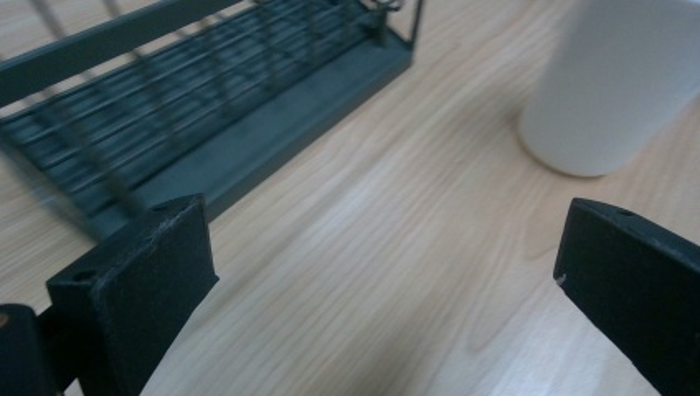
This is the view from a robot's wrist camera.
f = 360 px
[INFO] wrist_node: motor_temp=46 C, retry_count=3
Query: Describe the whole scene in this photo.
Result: A dark wire rack or basket and a pale, cup-like object rest on a light wood-grain surface. Two black gripper fingers reach in from the lower left and lower right, with nothing held between them. The rack and the cup-like object look somewhat blurry.
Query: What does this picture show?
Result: It shows an open gripper over a wood-grain surface that has a dark wire rack and a whitish cup-like object on it.
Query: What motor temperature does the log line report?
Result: The log line reports a motor temperature of 46 C.
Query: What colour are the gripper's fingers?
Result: Black.
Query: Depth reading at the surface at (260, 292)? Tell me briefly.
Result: Its depth is about 0.164m.
